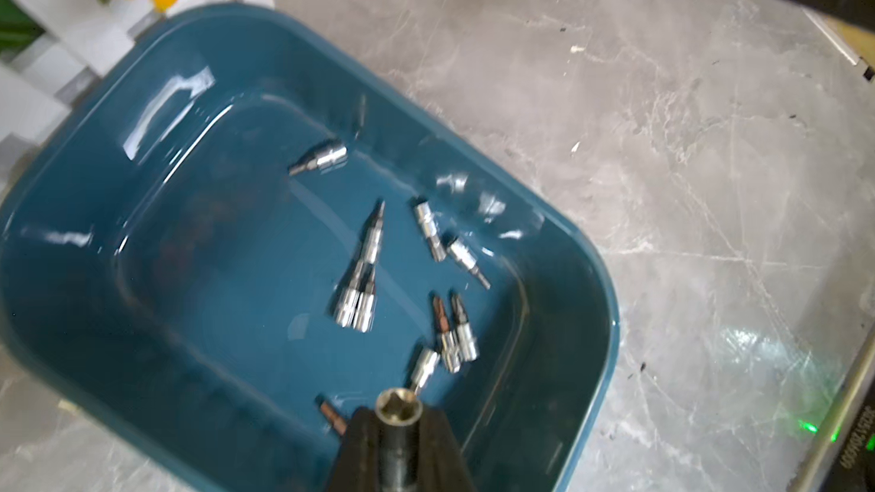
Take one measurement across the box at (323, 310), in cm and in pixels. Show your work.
Actual span ≈ 24.4 cm
Edges: (63, 125), (568, 484)
Span in the image = √((568 − 63)² + (484 − 125)²) = 620 px
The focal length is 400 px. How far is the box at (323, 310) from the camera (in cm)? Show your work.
Depth = focal length × actual span / span in the image = 400 × 24.4 / 620 = 15.7 cm
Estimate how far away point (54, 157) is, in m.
0.153
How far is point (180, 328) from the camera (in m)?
0.207
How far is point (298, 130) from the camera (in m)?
0.233
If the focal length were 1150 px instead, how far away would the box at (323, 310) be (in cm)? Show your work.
Depth = focal length × actual span / span in the image = 1150 × 24.4 / 620 = 45.3 cm
